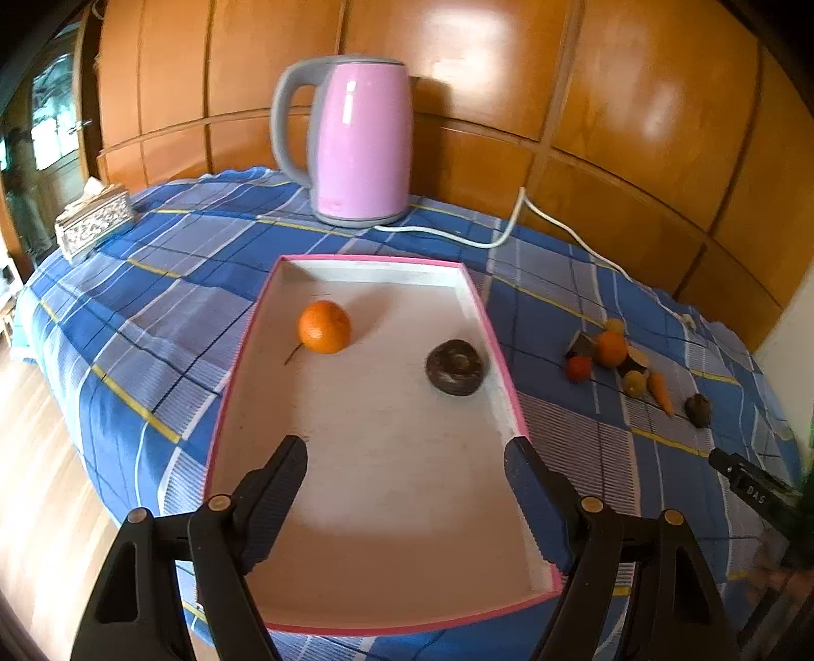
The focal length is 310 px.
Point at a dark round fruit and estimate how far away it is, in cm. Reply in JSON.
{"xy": [453, 368], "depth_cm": 21.9}
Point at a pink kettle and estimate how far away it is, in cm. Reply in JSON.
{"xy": [360, 131], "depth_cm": 30.8}
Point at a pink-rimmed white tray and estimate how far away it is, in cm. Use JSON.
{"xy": [405, 531], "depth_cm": 16.1}
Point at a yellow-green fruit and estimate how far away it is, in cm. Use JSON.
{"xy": [634, 384], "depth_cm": 26.0}
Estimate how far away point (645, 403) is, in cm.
26.5
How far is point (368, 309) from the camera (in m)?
0.28
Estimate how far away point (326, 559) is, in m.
0.14
